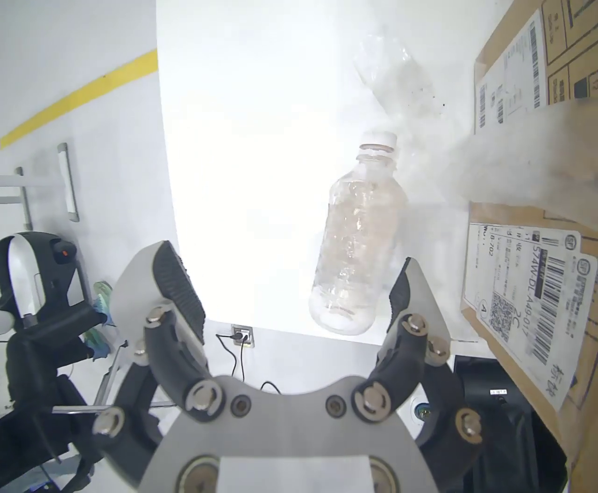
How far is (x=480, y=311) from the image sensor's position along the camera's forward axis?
0.573 ft

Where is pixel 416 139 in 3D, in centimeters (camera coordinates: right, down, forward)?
(12.0, -10.3, 20.7)

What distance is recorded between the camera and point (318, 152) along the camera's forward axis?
239 mm

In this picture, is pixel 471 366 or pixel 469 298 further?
pixel 471 366

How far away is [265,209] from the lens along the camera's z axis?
0.270 meters

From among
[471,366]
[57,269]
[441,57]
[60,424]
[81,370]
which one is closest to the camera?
[441,57]

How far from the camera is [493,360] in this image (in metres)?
0.533

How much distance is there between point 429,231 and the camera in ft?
0.716

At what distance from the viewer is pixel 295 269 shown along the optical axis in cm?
27.2

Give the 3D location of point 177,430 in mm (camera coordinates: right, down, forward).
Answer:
(-29, 46, 53)

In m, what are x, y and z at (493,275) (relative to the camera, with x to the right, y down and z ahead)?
(0.148, 0.020, 0.157)

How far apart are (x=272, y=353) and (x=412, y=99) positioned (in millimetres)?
1061

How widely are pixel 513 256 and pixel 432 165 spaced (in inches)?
4.44

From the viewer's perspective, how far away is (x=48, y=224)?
1.447m

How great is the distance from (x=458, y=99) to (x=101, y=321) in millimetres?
1757

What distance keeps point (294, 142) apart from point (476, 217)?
191mm

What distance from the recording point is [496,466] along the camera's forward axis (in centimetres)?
47.5

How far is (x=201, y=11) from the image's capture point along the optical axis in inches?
9.79

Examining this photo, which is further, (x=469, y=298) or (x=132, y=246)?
(x=132, y=246)

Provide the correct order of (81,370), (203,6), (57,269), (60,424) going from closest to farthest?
1. (203,6)
2. (60,424)
3. (57,269)
4. (81,370)

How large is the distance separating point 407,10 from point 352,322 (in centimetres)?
29.2

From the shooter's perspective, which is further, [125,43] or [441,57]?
[125,43]

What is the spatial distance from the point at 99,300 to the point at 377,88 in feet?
5.579
